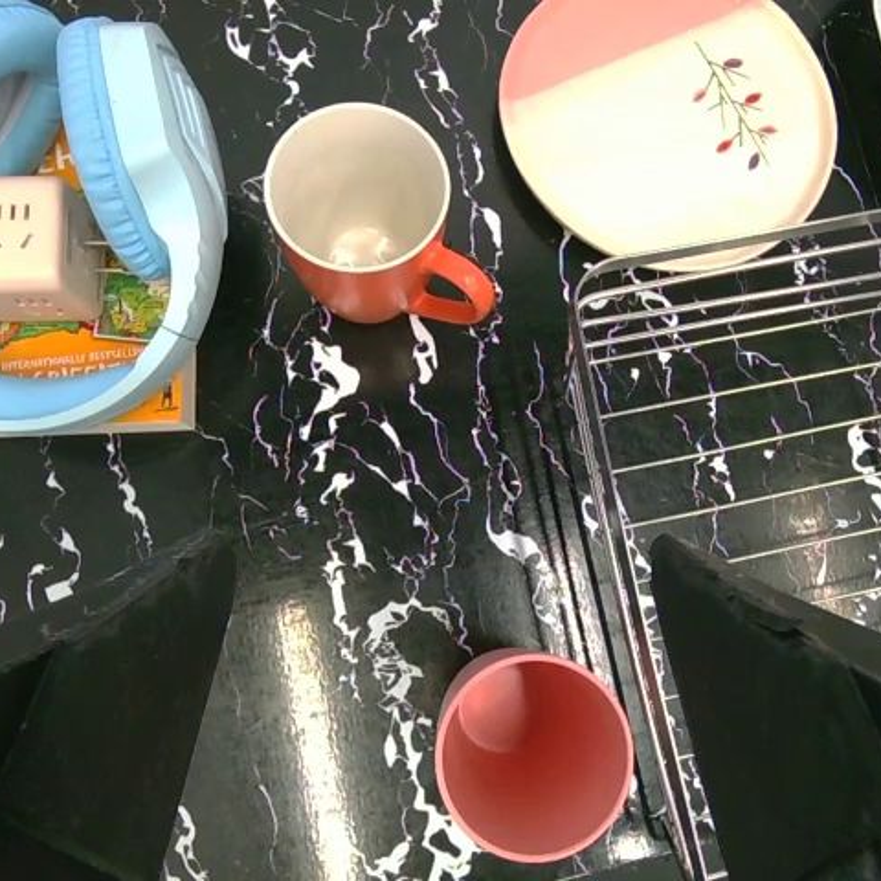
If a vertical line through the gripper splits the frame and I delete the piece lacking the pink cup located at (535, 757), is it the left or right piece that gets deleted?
left
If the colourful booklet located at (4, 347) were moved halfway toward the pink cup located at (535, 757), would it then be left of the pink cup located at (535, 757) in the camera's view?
yes
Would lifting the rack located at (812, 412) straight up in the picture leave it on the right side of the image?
yes
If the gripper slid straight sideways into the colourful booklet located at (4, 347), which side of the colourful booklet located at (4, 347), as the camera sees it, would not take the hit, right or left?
left
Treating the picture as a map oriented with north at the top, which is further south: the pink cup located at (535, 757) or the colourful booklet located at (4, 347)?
the pink cup
